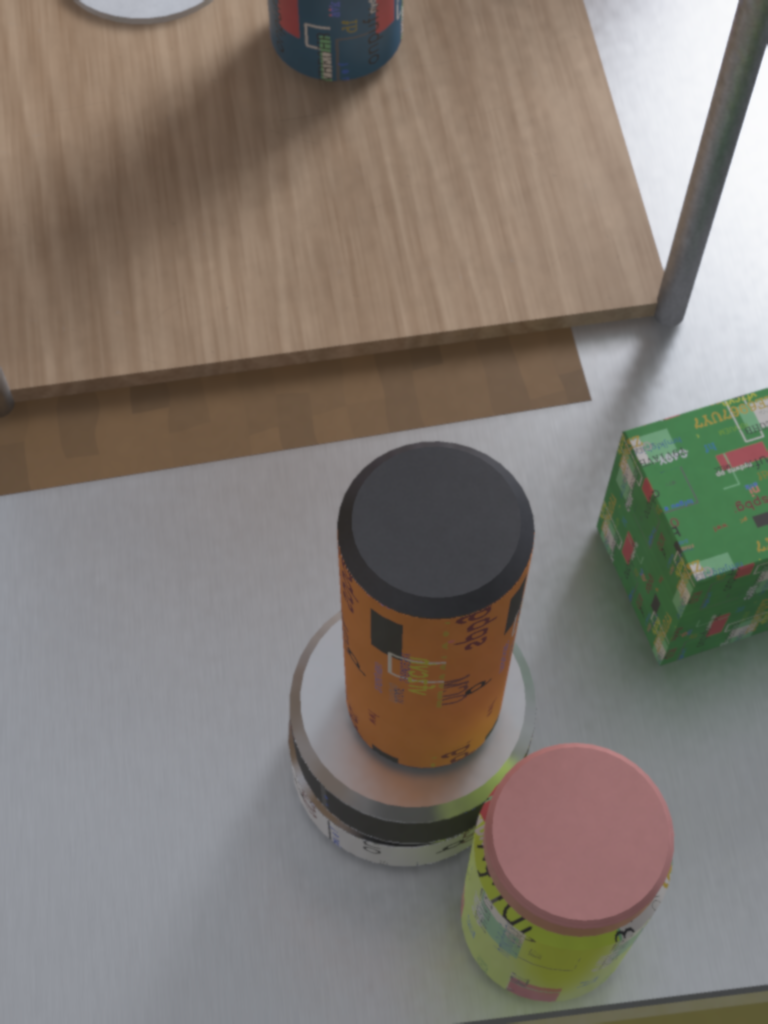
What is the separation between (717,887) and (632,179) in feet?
1.052

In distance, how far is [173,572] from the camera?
63.2 cm

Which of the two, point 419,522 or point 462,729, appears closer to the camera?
point 419,522

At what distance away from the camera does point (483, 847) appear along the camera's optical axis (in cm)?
48.3

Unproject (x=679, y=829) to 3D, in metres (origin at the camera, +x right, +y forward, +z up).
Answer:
(0.111, 0.584, -0.119)

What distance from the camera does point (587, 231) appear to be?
69.8 centimetres

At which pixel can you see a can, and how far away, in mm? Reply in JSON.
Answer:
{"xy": [431, 598], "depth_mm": 404}

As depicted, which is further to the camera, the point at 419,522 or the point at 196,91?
the point at 196,91

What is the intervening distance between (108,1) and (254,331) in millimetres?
203

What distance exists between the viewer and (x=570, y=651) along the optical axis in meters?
0.617

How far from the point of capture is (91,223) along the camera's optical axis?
699 millimetres

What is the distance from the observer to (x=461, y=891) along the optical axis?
574 mm

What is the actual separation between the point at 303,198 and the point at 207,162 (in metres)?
0.049

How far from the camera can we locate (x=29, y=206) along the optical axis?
704 millimetres

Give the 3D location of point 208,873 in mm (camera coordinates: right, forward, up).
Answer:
(-65, 576, -133)

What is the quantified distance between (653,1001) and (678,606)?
0.141 meters

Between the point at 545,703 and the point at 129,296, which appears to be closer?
the point at 545,703

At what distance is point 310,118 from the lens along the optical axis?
0.727m
